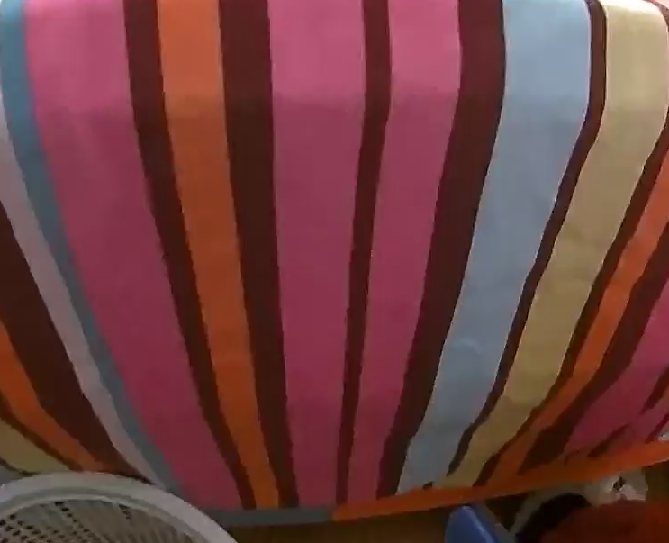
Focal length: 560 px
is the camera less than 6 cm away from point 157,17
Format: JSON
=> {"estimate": false}
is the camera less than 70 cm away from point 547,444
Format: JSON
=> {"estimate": true}
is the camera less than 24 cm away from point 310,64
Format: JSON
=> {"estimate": true}
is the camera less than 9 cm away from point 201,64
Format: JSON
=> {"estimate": false}
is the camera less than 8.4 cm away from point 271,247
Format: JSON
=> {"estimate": false}
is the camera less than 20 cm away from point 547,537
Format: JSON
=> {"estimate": false}
